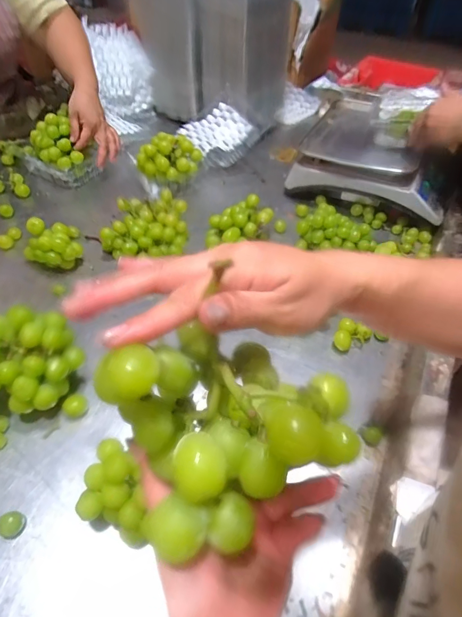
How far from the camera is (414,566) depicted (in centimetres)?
21.0

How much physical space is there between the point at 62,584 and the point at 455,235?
28.86 inches

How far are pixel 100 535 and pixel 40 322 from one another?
252 mm

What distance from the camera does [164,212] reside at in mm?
797

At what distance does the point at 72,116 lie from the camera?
30.35 inches

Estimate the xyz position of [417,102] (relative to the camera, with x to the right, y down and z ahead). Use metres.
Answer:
(0.356, -0.393, 0.718)

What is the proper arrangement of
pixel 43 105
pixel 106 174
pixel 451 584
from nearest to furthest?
pixel 451 584 < pixel 106 174 < pixel 43 105

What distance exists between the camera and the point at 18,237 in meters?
0.73

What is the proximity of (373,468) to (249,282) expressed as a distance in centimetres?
39.3

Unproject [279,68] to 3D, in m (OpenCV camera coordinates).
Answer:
(0.121, -0.604, 0.948)

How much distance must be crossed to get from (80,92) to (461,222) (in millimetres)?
778

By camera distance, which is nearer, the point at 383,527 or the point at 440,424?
the point at 383,527

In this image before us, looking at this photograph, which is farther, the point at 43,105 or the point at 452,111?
the point at 43,105

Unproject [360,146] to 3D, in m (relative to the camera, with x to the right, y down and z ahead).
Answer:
(0.281, -0.353, 0.818)

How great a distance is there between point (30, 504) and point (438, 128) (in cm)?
82.9

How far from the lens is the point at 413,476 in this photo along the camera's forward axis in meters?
0.39

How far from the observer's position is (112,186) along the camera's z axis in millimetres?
910

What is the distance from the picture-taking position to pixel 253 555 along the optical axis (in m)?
0.22

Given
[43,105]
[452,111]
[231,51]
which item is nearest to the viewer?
[452,111]

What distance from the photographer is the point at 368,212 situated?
0.81m

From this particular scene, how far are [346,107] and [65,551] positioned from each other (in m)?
1.02

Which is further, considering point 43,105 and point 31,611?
point 43,105

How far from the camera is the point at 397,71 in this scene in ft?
4.47
